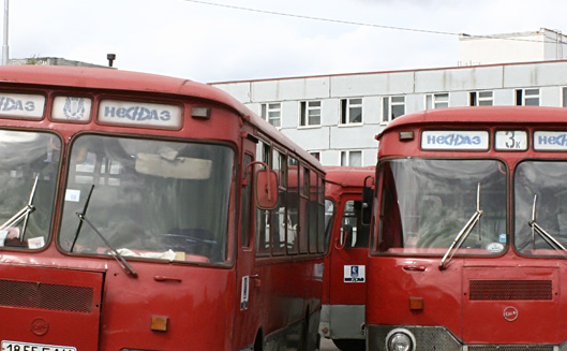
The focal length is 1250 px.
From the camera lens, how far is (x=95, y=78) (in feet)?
30.2

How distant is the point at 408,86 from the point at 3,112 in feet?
185

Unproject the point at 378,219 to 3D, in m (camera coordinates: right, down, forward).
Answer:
(0.90, 0.41, 11.79)

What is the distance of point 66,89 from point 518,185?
445cm

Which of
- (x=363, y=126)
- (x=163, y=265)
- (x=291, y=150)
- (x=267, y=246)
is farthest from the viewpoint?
(x=363, y=126)

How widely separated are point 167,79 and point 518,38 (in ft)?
191

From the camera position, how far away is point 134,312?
873 centimetres

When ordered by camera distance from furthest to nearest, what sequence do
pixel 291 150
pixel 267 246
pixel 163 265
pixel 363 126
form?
pixel 363 126
pixel 291 150
pixel 267 246
pixel 163 265

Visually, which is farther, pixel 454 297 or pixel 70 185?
pixel 454 297

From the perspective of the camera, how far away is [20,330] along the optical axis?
8723 millimetres

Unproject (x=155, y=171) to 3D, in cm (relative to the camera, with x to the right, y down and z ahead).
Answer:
(-92, -3, 901)

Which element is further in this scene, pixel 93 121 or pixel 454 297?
pixel 454 297

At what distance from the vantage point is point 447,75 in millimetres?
63553

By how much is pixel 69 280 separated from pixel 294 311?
209 inches

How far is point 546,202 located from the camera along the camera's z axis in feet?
37.5

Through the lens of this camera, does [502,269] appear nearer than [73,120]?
No

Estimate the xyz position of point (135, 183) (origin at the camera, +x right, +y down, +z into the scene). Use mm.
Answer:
(-1061, 54, 8965)

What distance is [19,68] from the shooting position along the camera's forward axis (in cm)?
945

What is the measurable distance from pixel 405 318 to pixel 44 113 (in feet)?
13.2

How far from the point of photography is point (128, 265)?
8785mm

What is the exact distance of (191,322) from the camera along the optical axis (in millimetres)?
8745

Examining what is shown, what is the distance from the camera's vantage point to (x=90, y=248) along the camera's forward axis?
8.88 meters

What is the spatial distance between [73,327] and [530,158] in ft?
15.9
